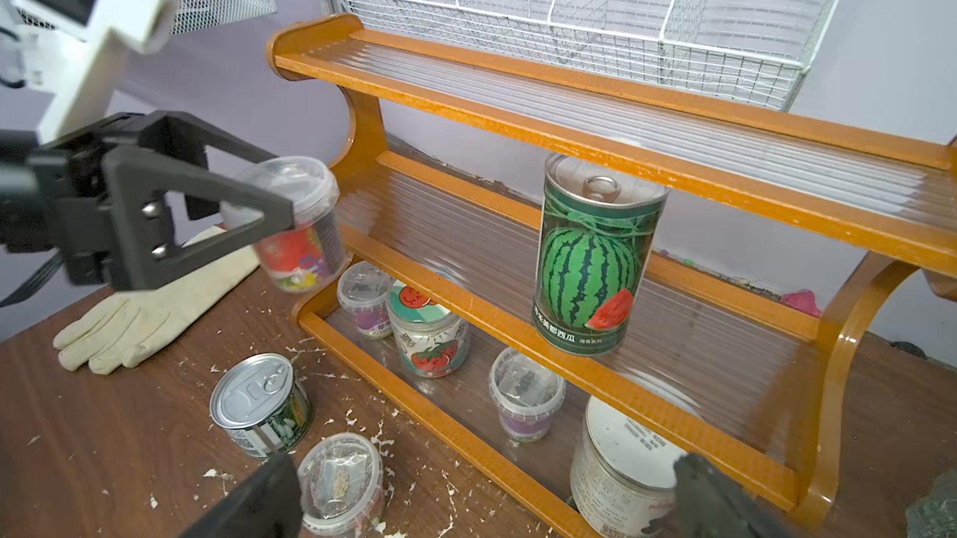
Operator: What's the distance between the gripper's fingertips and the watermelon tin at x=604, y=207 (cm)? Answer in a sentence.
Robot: I estimate 15.5 cm.
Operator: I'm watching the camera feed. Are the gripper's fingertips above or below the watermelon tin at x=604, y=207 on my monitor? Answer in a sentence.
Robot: The gripper's fingertips appear below the watermelon tin at x=604, y=207 in the image.
